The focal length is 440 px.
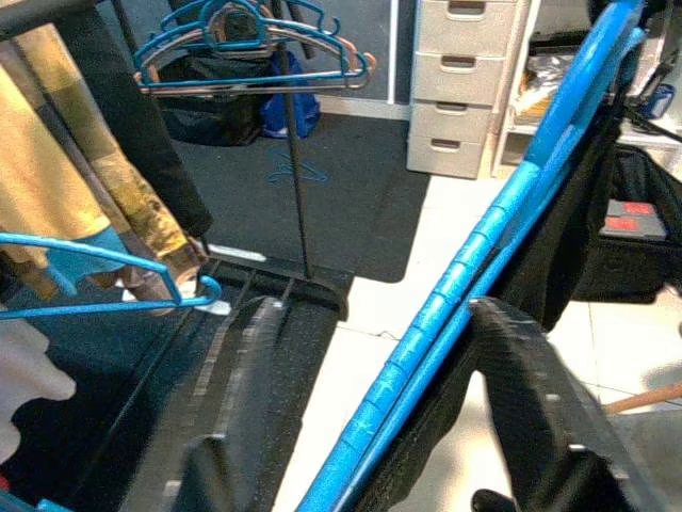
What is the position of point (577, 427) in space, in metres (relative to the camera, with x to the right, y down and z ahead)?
(0.036, 0.027, 0.067)

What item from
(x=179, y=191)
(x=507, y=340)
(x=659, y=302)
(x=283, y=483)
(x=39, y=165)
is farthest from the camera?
(x=659, y=302)

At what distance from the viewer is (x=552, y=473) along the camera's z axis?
67 mm

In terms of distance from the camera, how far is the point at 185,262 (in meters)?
0.50

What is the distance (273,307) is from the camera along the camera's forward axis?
0.10 meters

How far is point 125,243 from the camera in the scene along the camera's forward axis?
43.1 cm

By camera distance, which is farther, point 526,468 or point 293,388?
point 293,388

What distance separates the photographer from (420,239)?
4.726ft

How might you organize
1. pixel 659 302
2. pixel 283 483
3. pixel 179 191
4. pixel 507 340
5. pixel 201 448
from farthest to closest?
pixel 659 302, pixel 283 483, pixel 179 191, pixel 507 340, pixel 201 448

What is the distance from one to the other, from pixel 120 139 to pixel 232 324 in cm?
41.8

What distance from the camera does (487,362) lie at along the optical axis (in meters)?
0.10

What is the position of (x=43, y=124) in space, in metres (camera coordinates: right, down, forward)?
(-0.246, -0.108, 0.350)

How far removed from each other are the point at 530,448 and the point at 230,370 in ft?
0.17

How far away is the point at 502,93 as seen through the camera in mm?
1498

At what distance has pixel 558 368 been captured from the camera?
78 millimetres

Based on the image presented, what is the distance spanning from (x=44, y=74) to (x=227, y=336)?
1.232 feet

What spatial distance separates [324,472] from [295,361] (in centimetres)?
99.4

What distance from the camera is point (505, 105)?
1.52m

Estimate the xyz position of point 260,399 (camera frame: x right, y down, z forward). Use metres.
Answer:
(-0.016, 0.027, 0.082)

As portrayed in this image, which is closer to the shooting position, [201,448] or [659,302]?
[201,448]

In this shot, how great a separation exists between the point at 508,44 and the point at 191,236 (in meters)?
1.29

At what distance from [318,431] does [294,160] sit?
60.5cm

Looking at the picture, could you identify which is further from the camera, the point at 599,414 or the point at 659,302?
the point at 659,302
